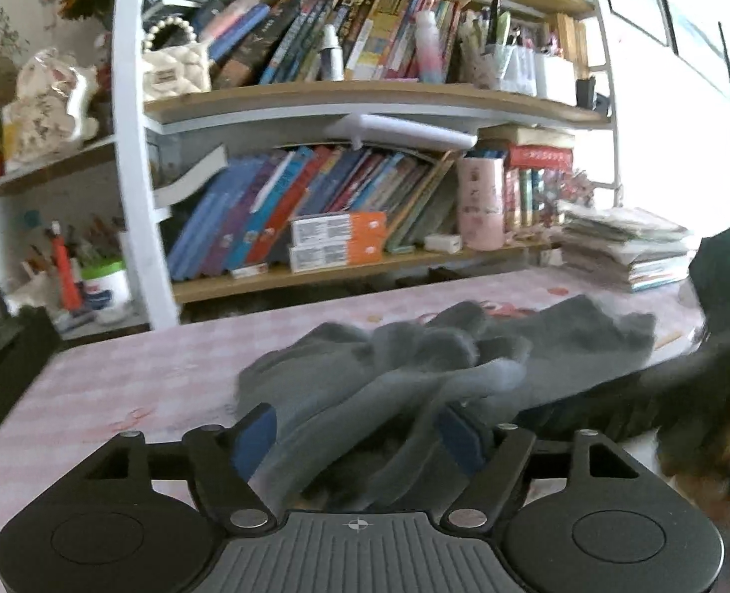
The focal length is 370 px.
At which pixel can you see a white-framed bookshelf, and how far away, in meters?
(359, 199), 0.621 meters

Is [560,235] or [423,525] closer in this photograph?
[423,525]

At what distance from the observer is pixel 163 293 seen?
48.7 cm

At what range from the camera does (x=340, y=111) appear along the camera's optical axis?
613 mm

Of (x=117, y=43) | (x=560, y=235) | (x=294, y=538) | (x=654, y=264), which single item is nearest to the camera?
(x=294, y=538)

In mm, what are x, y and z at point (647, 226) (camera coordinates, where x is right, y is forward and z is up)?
(517, 528, 137)

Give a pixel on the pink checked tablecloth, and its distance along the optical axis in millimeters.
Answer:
[125,389], 341 millimeters

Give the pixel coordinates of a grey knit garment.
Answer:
(409, 369)

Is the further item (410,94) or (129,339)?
(410,94)

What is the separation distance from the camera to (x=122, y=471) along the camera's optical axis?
73mm

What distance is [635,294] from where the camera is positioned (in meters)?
0.52

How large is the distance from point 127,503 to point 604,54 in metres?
1.02

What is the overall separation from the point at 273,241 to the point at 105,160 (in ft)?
1.44

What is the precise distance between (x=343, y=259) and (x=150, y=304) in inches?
12.11

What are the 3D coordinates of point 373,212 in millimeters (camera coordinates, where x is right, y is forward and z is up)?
(14, 585, 134)

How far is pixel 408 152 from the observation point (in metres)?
0.62

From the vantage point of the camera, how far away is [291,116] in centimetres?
59.6

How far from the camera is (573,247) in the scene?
0.64 metres

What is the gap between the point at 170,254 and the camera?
1.822ft

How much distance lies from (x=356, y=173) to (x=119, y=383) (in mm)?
483
